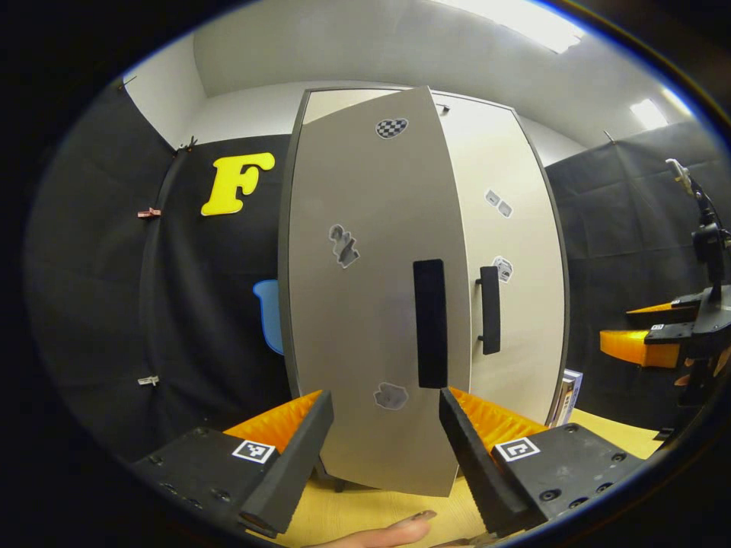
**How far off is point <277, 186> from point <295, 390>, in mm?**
About 867 mm

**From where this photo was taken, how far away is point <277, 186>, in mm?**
About 900 mm

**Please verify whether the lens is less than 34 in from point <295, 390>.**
Yep

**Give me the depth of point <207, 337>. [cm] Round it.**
About 76 cm

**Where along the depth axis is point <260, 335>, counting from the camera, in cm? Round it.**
About 83 cm

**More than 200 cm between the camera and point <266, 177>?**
Nope

